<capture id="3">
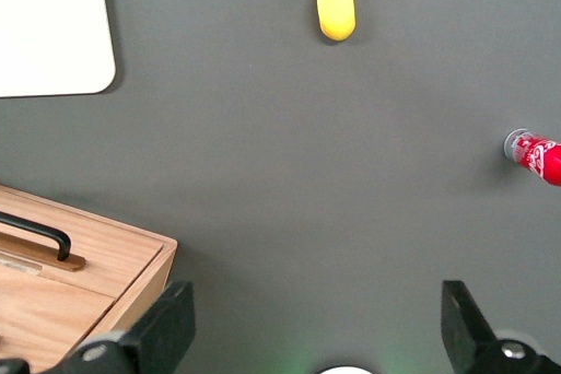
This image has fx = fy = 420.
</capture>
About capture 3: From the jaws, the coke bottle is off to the right as seen in the photo.
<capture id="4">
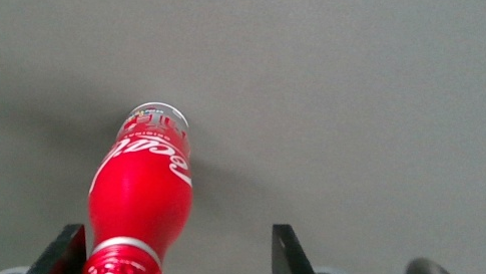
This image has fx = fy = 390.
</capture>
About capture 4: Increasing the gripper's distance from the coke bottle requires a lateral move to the right.
